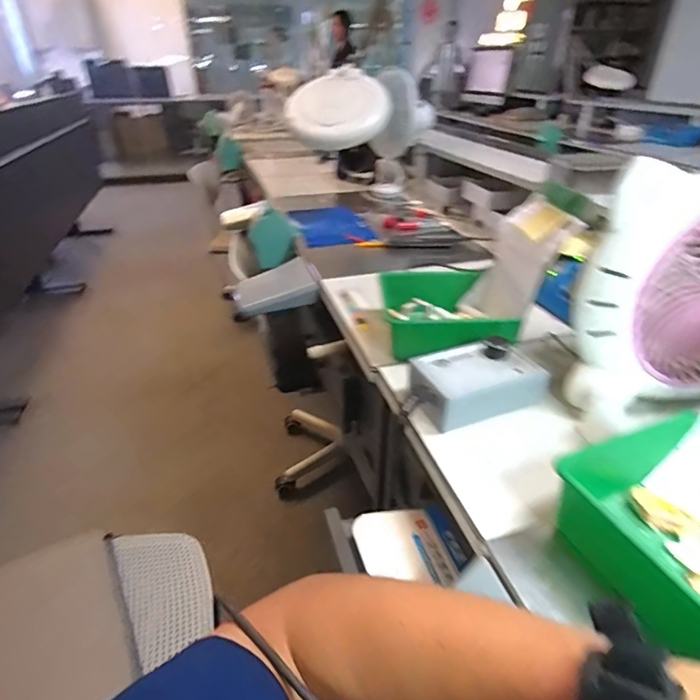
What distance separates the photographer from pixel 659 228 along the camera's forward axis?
0.41m

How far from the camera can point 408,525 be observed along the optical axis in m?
0.49

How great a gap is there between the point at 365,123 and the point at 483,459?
2.515ft

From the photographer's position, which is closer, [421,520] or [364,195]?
[421,520]

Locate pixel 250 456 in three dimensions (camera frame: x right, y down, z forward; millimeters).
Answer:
(-329, 353, 1499)

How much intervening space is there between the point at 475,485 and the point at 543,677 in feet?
0.73

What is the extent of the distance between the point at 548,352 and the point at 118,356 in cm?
207.8

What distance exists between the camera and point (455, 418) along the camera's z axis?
472 mm

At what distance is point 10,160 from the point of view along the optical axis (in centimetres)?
184.6

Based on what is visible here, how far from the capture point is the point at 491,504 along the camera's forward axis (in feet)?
1.32

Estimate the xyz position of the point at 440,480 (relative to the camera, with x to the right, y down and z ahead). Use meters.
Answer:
(0.086, 0.125, 0.434)

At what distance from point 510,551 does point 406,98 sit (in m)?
1.17

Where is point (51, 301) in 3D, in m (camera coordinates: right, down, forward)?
(-1.582, -0.255, 2.408)

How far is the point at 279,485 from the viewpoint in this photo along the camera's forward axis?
1.40 metres

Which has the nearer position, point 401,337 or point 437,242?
point 401,337

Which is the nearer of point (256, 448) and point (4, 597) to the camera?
point (4, 597)

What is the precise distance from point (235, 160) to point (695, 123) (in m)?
2.07

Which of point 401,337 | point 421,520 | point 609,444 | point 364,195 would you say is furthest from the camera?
point 364,195

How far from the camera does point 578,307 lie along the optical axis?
45.7 centimetres

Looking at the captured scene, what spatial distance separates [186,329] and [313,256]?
5.013 feet

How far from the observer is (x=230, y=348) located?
215.6 cm

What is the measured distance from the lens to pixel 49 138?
7.222 ft

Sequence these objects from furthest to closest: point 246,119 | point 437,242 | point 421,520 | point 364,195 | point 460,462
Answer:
point 246,119
point 364,195
point 437,242
point 421,520
point 460,462
